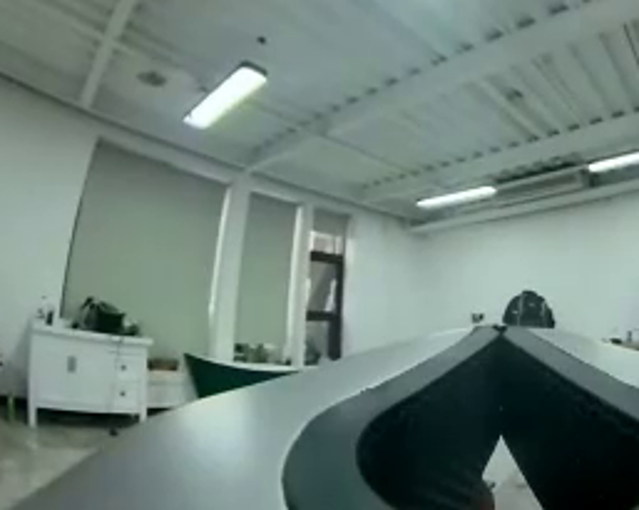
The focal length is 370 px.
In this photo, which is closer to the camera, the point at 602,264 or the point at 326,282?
the point at 602,264

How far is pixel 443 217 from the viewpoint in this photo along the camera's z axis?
5.78 metres

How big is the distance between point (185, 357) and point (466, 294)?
12.612 ft

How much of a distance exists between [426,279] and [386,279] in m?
0.70

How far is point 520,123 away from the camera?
305.6 cm

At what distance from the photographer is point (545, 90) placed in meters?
2.44

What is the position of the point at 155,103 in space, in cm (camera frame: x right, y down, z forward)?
(-170.6, -136.5, 376.3)

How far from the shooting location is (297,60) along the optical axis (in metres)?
2.69

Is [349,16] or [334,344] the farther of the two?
[334,344]

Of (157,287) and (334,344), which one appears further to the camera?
(334,344)

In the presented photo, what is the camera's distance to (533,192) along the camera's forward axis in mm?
4282

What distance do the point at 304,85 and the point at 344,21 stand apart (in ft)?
3.00

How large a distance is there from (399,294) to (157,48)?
477.2 centimetres

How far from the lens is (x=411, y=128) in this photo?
11.630 ft

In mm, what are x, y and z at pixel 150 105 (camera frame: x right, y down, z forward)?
(-1775, -1353, 3811)

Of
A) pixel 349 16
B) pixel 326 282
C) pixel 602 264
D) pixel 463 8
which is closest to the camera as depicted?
pixel 463 8

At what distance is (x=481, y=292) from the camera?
5.41m

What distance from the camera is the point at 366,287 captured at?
5.90m

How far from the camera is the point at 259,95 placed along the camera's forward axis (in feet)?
10.85

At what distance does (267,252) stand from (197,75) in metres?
2.49

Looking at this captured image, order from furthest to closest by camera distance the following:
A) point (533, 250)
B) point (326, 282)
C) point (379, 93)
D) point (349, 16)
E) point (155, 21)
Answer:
point (326, 282) → point (533, 250) → point (379, 93) → point (155, 21) → point (349, 16)

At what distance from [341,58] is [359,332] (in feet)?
13.48

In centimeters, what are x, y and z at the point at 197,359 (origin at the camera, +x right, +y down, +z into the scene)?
(-116.4, 98.7, 392.1)
